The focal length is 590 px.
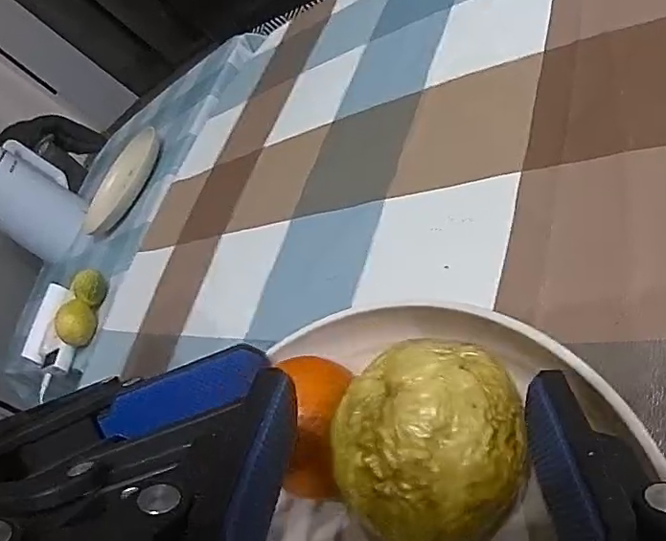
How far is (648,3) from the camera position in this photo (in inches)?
7.54

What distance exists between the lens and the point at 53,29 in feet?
9.02

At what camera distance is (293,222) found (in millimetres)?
296

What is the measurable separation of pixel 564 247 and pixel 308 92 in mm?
243

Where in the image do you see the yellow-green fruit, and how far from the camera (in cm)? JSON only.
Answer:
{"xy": [428, 457], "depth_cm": 11.0}

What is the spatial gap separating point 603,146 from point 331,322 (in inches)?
4.23

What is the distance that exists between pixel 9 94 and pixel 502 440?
3666mm

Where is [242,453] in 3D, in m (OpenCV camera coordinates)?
(-0.015, 0.030, 0.092)

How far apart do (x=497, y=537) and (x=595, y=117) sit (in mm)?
143

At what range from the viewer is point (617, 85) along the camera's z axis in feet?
0.61

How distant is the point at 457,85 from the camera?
10.06 inches

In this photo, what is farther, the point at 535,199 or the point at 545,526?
the point at 535,199

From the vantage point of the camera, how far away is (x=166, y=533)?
72mm

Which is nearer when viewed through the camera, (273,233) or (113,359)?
(273,233)

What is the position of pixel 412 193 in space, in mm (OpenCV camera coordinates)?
(33, -31, 239)

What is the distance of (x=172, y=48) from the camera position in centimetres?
264.6

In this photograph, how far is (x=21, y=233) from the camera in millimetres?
1043

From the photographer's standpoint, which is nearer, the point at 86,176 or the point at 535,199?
the point at 535,199

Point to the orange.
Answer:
(316, 423)
